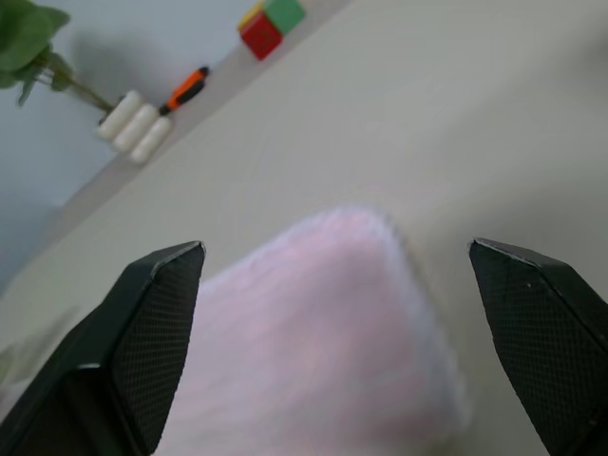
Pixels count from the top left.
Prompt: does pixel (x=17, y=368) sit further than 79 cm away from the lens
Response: No

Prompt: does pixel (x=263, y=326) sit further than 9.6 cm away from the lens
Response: Yes

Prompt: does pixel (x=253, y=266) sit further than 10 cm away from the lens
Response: Yes

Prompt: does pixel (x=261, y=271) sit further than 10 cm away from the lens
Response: Yes

